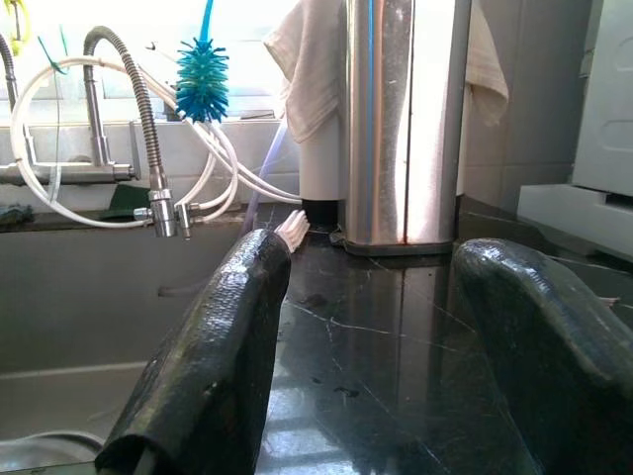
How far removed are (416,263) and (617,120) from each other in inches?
11.19

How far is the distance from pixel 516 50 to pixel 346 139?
38.6 cm

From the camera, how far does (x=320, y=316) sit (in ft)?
0.864

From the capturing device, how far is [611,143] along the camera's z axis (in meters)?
0.423

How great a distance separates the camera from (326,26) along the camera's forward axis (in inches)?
16.34

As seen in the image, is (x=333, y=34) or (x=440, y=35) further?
(x=333, y=34)

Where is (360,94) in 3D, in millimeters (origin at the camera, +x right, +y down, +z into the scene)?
(40, -122, 346)

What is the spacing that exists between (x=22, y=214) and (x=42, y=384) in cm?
23.5

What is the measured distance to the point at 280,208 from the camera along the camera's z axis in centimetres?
52.7

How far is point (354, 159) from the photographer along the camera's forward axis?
0.361 m

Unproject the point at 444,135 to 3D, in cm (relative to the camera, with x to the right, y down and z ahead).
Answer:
(11.2, -8.5, 34.1)

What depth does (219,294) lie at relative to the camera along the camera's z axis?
67 millimetres

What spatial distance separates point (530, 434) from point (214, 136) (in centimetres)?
45.6

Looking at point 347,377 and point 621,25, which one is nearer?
point 347,377

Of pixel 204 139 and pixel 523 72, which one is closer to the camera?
pixel 204 139

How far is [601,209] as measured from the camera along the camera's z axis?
1.407 ft

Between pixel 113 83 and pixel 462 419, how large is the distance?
57.9 cm

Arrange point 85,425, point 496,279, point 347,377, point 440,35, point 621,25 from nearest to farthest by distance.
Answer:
point 496,279, point 347,377, point 440,35, point 621,25, point 85,425

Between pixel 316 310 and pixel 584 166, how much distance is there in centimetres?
39.0

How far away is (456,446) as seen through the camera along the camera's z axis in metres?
0.158

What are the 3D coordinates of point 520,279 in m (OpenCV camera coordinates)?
(0.038, 0.009, 0.073)

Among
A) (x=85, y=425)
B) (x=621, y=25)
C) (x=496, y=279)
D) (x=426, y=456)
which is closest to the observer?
(x=496, y=279)

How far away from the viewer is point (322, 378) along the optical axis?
202mm
